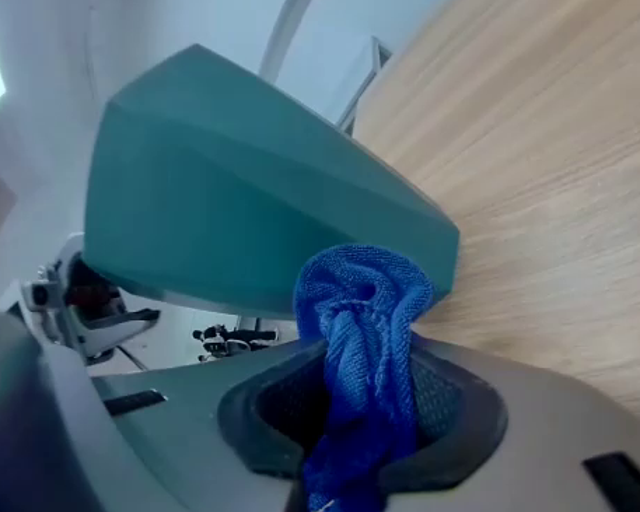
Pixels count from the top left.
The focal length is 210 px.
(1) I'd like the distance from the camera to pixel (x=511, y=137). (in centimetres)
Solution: approximately 14.3 centimetres
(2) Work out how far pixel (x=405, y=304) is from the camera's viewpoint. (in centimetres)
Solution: approximately 8.7 centimetres
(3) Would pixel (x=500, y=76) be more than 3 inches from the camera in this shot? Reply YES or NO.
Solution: YES
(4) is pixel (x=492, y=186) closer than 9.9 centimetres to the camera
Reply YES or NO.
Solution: NO
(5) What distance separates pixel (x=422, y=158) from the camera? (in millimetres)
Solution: approximately 285 millimetres
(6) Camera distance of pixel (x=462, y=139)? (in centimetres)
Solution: approximately 20.8 centimetres
